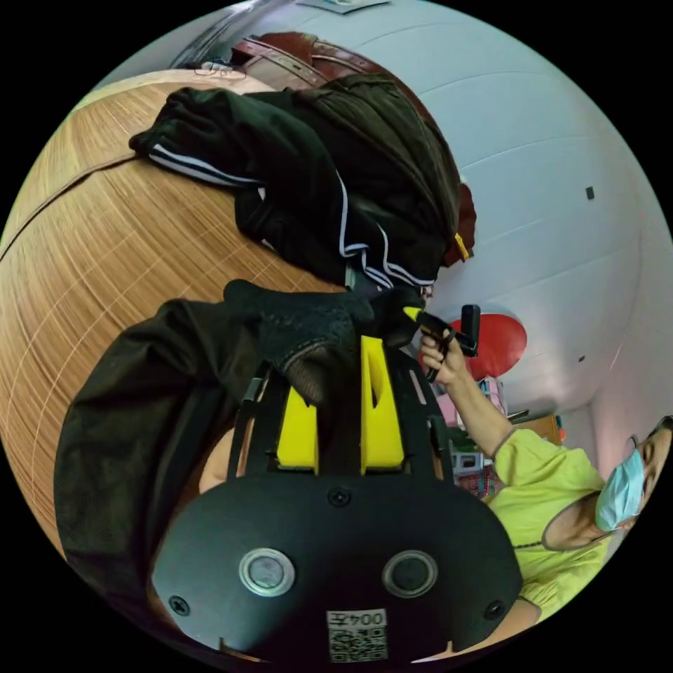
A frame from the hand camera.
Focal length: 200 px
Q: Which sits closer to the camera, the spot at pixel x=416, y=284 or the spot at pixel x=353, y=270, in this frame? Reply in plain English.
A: Of the spot at pixel x=416, y=284 and the spot at pixel x=353, y=270, nearest the camera position is the spot at pixel x=353, y=270.
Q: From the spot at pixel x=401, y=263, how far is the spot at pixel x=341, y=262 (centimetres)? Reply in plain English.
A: Between the spot at pixel x=401, y=263 and the spot at pixel x=341, y=262, the distance is 15.1 centimetres.
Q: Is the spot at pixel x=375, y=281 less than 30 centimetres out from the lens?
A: No.
